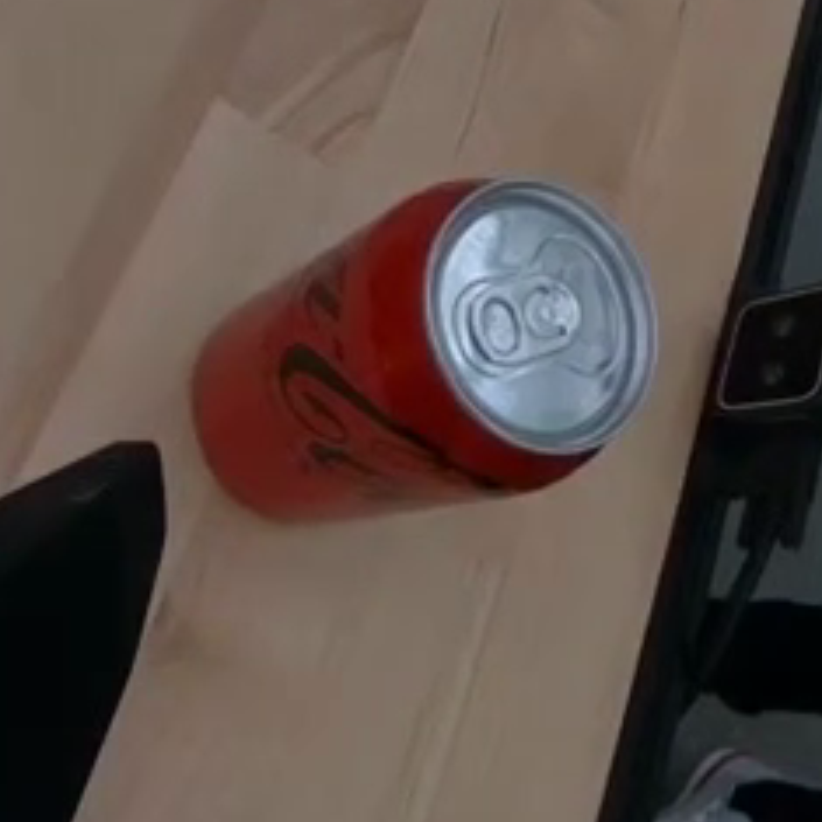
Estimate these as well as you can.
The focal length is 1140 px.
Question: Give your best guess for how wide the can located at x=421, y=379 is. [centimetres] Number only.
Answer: 5.9

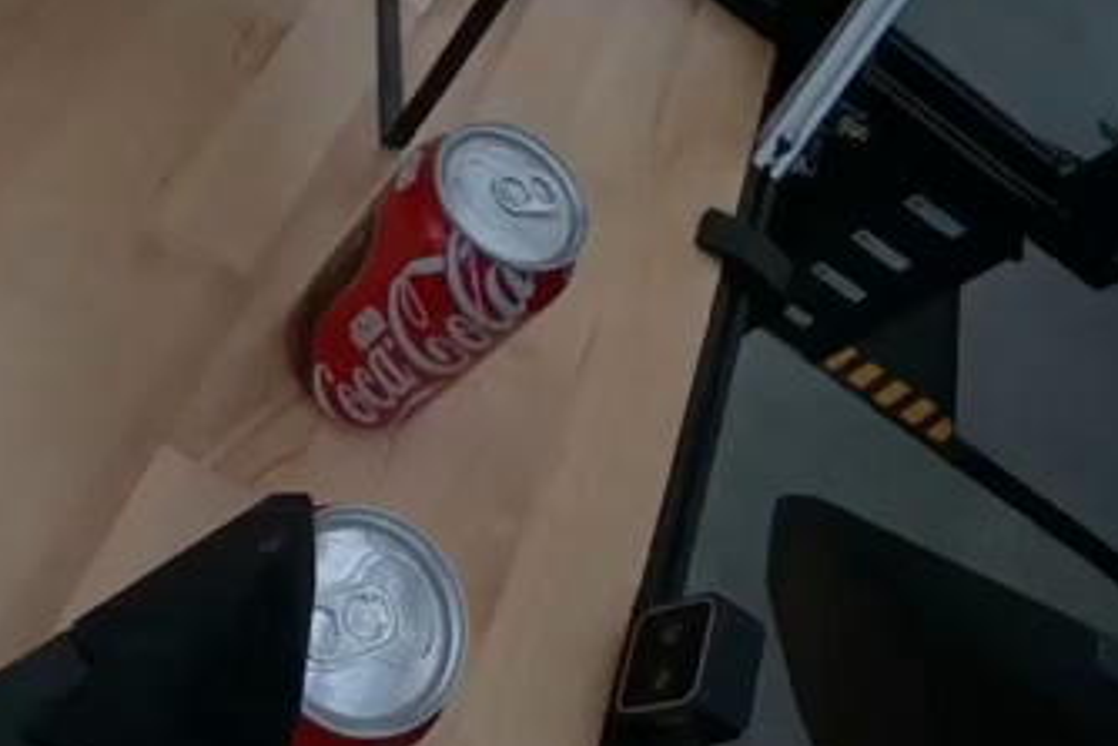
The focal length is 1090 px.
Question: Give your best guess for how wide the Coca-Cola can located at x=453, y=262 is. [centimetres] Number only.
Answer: 5.9

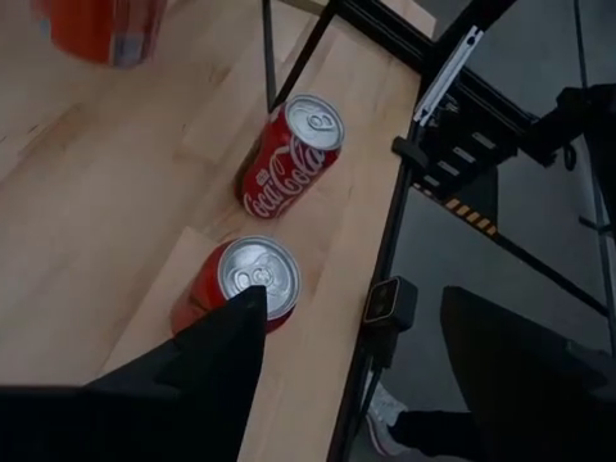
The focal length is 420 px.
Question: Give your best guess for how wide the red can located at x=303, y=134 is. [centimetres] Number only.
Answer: 5.9

